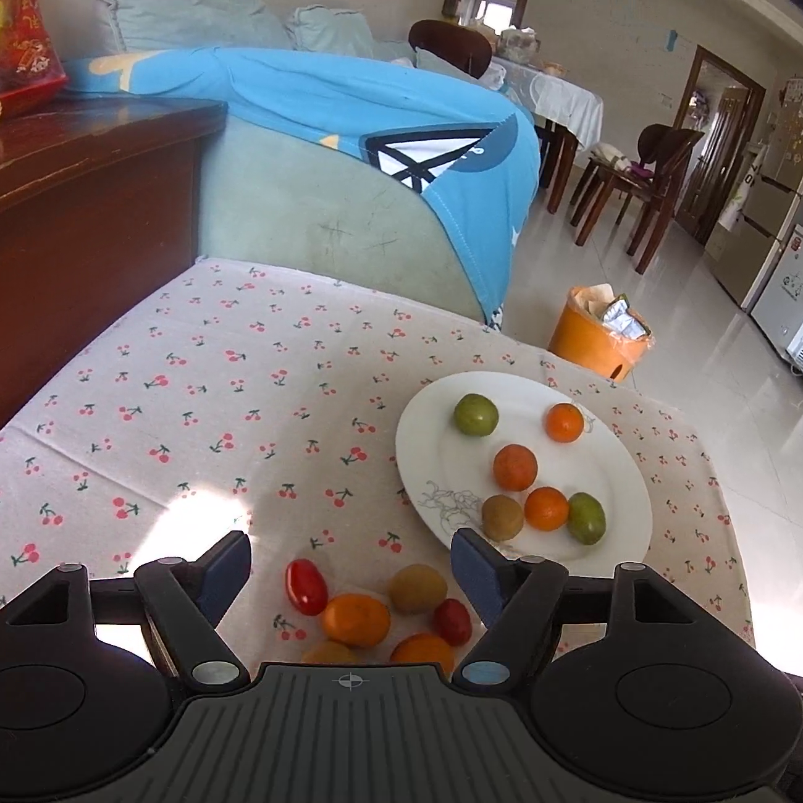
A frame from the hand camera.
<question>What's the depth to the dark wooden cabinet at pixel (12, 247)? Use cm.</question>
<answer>22 cm from the camera.</answer>
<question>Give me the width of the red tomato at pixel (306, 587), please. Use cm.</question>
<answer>Probably around 2 cm.</answer>
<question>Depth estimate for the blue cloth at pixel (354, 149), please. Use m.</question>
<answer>It's 0.36 m away.</answer>
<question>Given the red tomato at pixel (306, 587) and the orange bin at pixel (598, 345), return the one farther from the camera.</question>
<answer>The more distant is the orange bin.</answer>
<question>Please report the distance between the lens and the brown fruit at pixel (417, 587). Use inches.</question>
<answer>It's roughly 9 in from the lens.</answer>
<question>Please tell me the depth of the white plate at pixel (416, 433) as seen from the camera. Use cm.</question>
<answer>Roughly 32 cm from the viewpoint.</answer>
